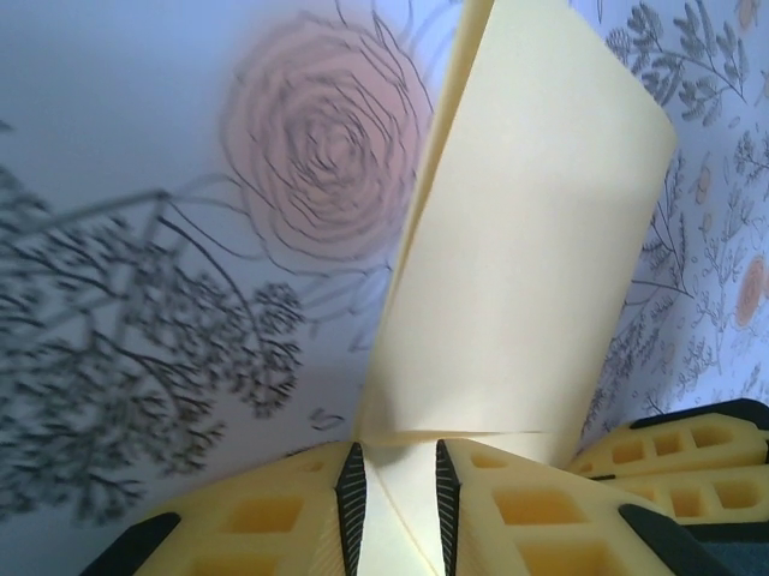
1. Which way should you move, and how far in each direction, so you point directly at the paper seen at (529,265)?
3.3 cm right and 2.6 cm up
2. Still short of the paper seen at (529,265) after the jaws advance 2 cm straight ahead? (yes/no)
Yes
